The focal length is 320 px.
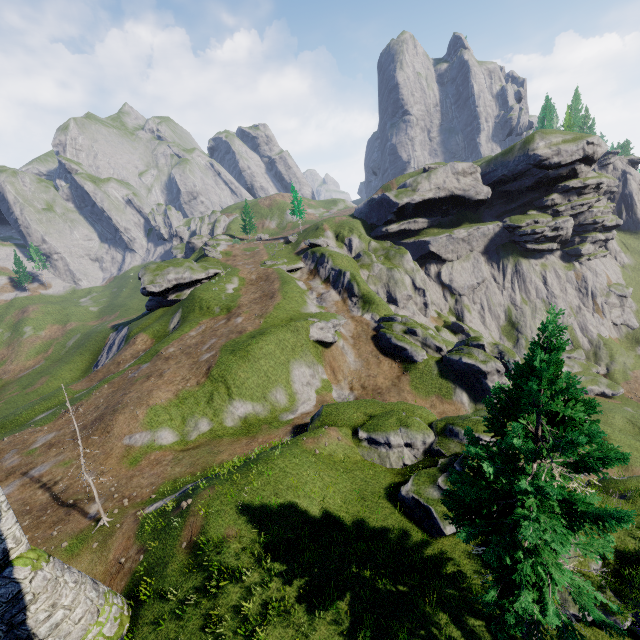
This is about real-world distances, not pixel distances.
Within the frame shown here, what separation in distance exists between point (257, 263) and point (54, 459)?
41.5m

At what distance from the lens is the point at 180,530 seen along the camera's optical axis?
16531 millimetres

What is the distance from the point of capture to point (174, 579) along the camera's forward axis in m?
14.7

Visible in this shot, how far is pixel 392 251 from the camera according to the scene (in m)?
62.3

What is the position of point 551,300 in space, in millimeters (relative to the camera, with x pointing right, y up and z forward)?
(45780, 3856, 63281)

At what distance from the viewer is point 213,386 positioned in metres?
30.9

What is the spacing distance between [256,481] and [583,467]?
587 inches

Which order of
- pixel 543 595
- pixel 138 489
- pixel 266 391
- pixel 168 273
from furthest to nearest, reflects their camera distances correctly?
1. pixel 168 273
2. pixel 266 391
3. pixel 138 489
4. pixel 543 595

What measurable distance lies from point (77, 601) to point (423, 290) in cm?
5490

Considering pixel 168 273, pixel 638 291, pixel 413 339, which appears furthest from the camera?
pixel 638 291

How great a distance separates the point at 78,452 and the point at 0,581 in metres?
16.9

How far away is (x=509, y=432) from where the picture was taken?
9016 millimetres

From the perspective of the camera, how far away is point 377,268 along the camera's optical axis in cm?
5906

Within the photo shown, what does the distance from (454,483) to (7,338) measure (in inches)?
3678

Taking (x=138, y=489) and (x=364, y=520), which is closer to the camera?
(x=364, y=520)

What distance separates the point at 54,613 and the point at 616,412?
6207 cm

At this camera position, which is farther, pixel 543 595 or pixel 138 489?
pixel 138 489

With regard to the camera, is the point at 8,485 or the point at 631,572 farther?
the point at 8,485

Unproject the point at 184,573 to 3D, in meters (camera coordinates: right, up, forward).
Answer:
(-6.25, -11.69, 14.76)

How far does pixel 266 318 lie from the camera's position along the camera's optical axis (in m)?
39.7

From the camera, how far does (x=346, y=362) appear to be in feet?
122

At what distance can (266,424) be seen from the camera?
95.6 feet

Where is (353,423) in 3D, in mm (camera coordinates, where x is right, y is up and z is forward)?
(2550, -7879, 24359)
